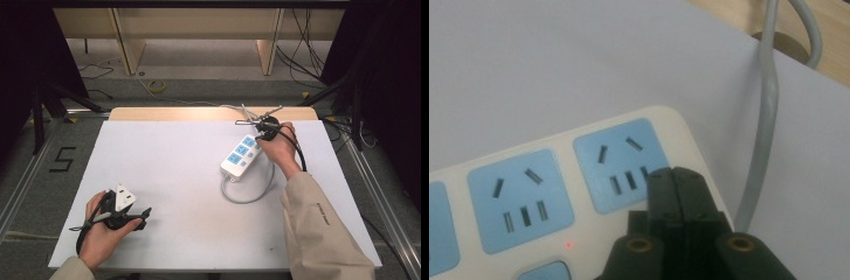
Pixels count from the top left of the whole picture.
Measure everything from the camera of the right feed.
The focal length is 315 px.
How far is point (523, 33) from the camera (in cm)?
18.0
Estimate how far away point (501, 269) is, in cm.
11.0
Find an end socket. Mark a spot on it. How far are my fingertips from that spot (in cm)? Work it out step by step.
Where the fingertips would meet: pixel (669, 191), depth ≈ 11.2 cm
End socket: pixel (621, 166), depth ≈ 12.6 cm
Forward = object depth − fingertip depth = 12.6 − 11.2 = 1.4 cm
Right of the fingertips ≈ -1.8 cm
Down from the fingertips ≈ -0.9 cm
Straight-line distance = √(forward² + right² + down²) = √(1.4² + (-1.8)² + (-0.9)²) = 2.5 cm
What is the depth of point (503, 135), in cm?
15.9
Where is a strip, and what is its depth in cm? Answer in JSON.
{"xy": [520, 210], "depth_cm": 11.7}
